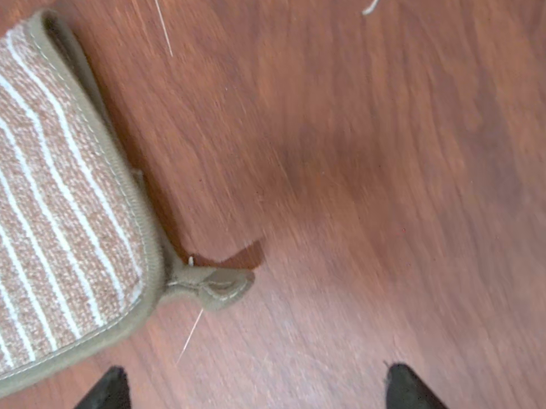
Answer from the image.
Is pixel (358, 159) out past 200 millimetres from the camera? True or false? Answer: False
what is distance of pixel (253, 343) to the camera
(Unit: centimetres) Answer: 15.2 centimetres
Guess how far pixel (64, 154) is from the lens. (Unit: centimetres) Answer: 14.9 centimetres
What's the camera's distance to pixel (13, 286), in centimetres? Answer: 16.6 centimetres
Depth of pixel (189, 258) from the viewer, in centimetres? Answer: 15.3 centimetres
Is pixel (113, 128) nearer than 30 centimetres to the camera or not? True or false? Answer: True
